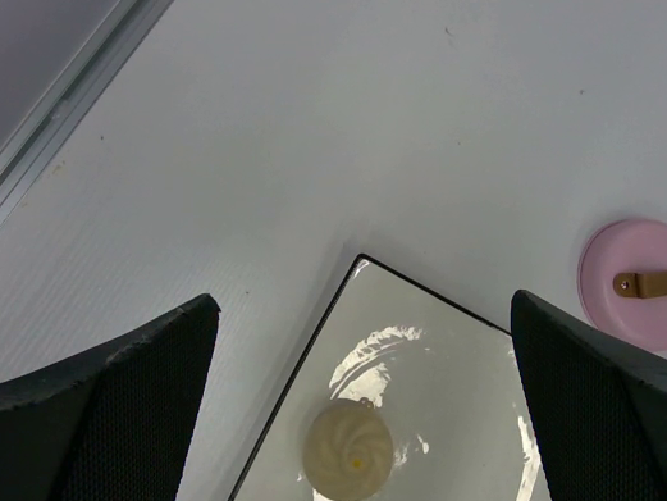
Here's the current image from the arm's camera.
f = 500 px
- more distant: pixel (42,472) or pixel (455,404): pixel (455,404)
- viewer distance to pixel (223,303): 35.7 cm
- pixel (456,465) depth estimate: 35.2 cm
